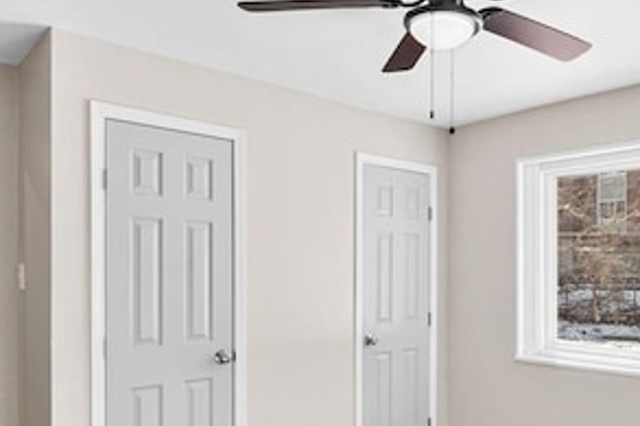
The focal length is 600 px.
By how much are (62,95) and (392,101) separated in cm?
178

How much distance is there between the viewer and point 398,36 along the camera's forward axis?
2.72 metres

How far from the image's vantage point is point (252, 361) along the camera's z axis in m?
3.30

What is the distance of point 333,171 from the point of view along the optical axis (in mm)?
3728

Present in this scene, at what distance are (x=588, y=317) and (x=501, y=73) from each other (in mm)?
1639

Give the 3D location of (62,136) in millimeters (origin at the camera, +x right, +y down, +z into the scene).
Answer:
(-1069, -308, 2850)

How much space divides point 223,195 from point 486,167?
6.09 feet

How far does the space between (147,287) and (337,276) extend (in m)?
1.14

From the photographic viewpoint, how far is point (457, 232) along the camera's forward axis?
4276 mm

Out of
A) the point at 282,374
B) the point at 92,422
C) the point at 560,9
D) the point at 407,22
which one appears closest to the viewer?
the point at 407,22

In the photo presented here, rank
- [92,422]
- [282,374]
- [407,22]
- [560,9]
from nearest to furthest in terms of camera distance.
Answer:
[407,22] → [560,9] → [92,422] → [282,374]

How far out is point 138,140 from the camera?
3.05 meters

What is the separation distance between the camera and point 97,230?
2.89 meters

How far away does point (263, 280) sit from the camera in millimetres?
3380

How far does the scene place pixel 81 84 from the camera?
2927 millimetres

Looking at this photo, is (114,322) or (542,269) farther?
(542,269)

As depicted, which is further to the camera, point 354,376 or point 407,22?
point 354,376

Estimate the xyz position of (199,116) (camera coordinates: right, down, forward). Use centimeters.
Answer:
(-57, -47, 324)

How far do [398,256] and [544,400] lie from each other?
4.37 ft

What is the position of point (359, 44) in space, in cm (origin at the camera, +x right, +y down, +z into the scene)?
(21, -76, 285)

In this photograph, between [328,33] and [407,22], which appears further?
[328,33]

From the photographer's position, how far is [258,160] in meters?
3.42

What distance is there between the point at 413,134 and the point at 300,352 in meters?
1.70
